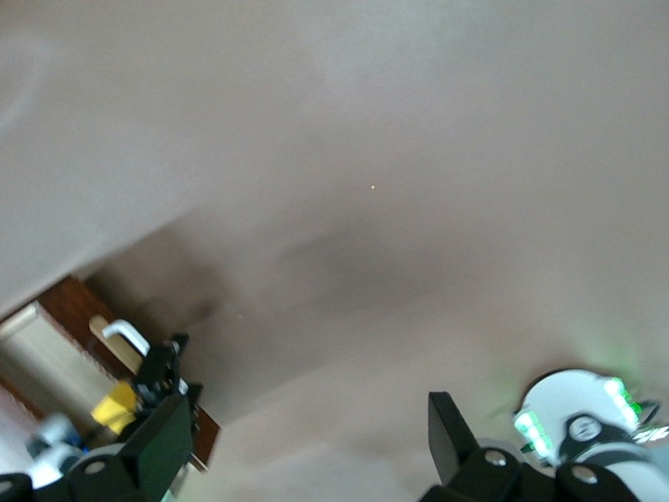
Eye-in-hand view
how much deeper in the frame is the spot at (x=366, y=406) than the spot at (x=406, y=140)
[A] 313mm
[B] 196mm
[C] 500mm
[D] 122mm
[B]
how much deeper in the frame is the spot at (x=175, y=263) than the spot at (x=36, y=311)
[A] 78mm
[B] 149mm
[B]
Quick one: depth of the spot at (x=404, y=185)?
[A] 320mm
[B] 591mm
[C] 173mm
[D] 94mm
[B]
